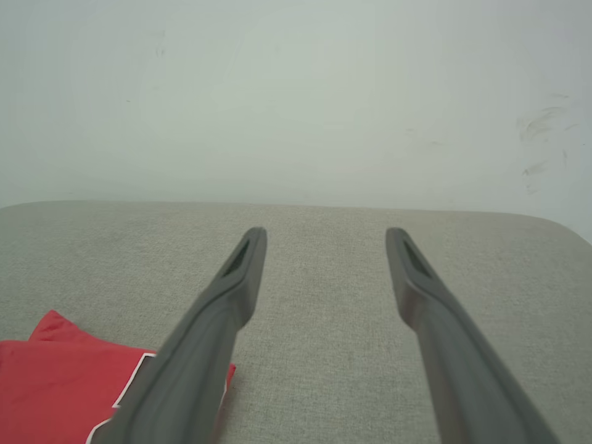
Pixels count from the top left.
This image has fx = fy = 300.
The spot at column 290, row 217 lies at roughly 19.5in from the camera.
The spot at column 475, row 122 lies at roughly 21.4in from the camera.
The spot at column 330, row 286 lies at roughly 13.4in from the camera.
